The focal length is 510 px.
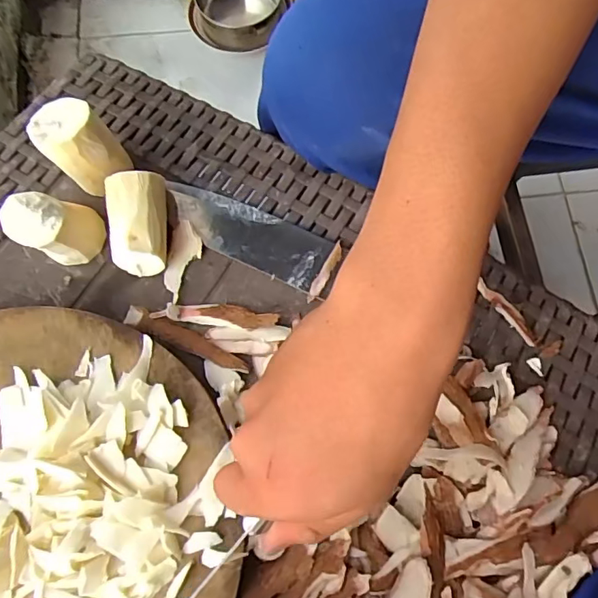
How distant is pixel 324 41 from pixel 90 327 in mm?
200

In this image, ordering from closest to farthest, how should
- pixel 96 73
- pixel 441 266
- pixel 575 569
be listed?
pixel 441 266 → pixel 575 569 → pixel 96 73

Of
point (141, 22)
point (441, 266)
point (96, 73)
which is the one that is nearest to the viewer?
point (441, 266)

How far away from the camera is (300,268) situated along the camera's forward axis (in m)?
0.316

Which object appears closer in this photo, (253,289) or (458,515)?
(458,515)

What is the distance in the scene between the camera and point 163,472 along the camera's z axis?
0.858ft

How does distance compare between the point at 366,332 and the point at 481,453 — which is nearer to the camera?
the point at 366,332

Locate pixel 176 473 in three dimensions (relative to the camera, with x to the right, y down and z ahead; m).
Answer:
(-0.064, 0.091, 0.264)

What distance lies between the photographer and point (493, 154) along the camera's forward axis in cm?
17.8

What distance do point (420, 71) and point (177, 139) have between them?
0.200 metres

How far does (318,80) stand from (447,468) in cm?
21.8

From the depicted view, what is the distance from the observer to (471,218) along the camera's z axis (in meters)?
0.178

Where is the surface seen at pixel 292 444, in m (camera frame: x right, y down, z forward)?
(-0.002, 0.055, 0.192)

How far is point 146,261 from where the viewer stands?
0.978 ft

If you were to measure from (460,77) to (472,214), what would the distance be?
4.9 centimetres

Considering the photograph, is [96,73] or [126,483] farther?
[96,73]

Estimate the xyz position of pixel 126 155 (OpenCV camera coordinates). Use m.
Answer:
(-0.112, -0.093, 0.328)

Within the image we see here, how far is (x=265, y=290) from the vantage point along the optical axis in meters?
0.314

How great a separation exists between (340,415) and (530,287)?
18.9cm

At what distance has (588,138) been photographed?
0.303m

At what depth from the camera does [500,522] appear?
26.0 cm

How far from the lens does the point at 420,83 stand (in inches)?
7.57

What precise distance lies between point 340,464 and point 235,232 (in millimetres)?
179
